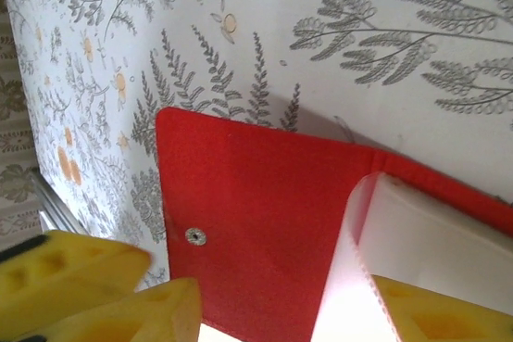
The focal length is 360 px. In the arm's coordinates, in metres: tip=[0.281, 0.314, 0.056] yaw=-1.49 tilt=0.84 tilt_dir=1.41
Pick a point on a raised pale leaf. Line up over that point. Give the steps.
Raised pale leaf: at (340, 295)
Where the gripper would land: (355, 246)
Gap right in the picture: about -0.005 m
Gap up in the picture: about -0.021 m
Picture right, in the arm's axes = (cos(yaw), sin(yaw)) = (cos(-1.49), sin(-1.49)) = (0.081, -0.997)
Picture up, in the arm's axes = (-sin(yaw), cos(yaw)) = (0.997, 0.081)
Move = gap right * picture right + gap up * picture up = -0.005 * (0.081, -0.997) + (-0.021) * (0.997, 0.081) = (-0.021, 0.003) m
Goal = tip + move = (0.281, 0.314) + (-0.021, 0.003) = (0.260, 0.317) m
Length of the move = sqrt((-0.021)^2 + 0.003^2) = 0.021 m
Lined up before the move (within 0.02 m)? 0.021 >= 0.02, so no
